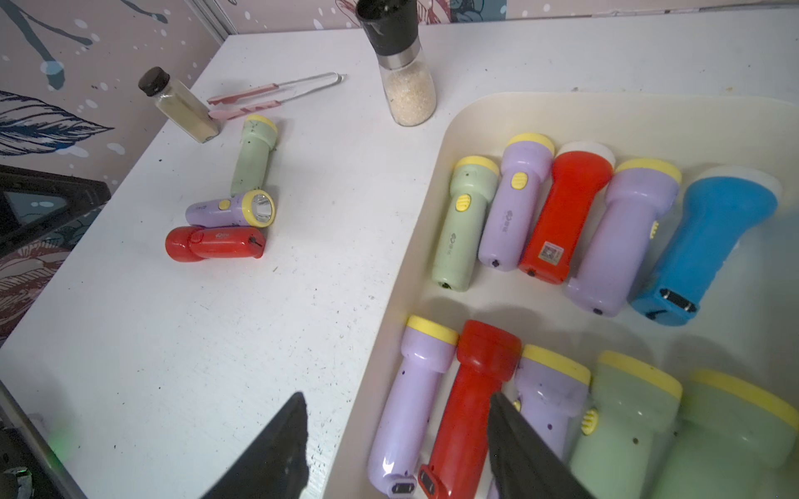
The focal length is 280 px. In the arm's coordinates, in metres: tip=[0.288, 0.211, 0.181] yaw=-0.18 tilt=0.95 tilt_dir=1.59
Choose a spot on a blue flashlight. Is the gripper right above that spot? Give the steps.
Blue flashlight: at (708, 242)
Spot straight below the gripper: (446, 400)
Gap right in the image ≈ 0.193 m
Gap up in the image ≈ 0.095 m
Image right, in the arm's axes = (cos(yaw), sin(yaw)) = (cos(-0.18), sin(-0.18)) = (0.984, -0.179)
Image up, in the arm's axes = (-sin(yaw), cos(yaw)) = (0.179, 0.984)
Move = gap right · image right + gap up · image up = 0.193 · (0.984, -0.179) + 0.095 · (0.179, 0.984) = (0.207, 0.059) m
Target = tip + move = (0.288, 0.211) + (0.207, 0.059) = (0.495, 0.270) m
Length of the move = √(0.207² + 0.059²) = 0.215 m
Lined up (within 0.02 m)? 0.215 ≥ 0.02, so no
